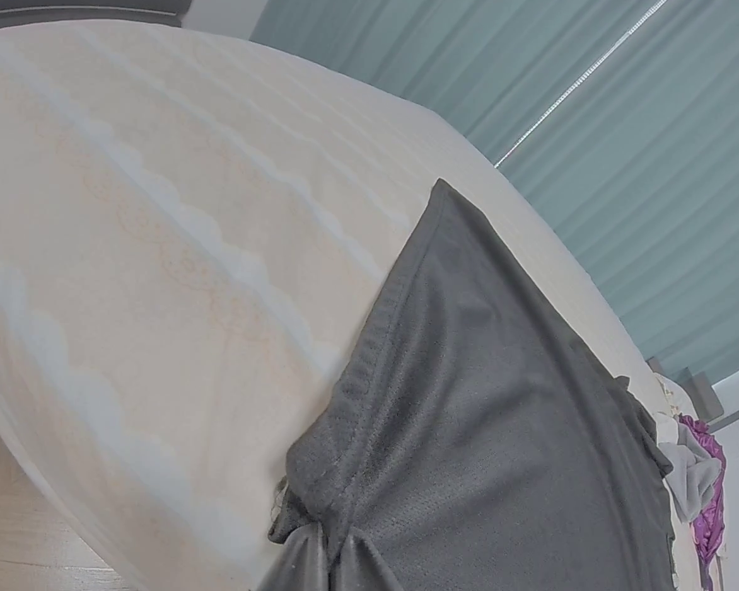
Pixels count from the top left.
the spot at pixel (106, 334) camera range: 85 mm
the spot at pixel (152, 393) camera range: 84 mm
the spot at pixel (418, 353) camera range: 173 mm
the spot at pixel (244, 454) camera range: 89 mm
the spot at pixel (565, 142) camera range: 1383 mm
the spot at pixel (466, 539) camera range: 126 mm
